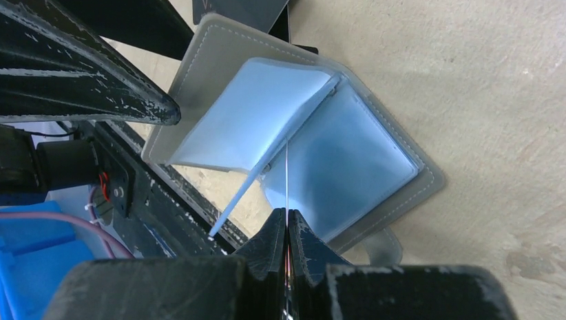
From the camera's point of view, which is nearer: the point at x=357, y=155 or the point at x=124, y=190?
point at x=357, y=155

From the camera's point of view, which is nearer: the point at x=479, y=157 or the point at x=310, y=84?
point at x=479, y=157

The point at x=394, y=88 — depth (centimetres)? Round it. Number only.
15

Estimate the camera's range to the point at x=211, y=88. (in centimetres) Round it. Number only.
14

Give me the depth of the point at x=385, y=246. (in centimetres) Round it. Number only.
16

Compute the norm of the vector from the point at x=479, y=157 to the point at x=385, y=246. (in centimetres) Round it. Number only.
7

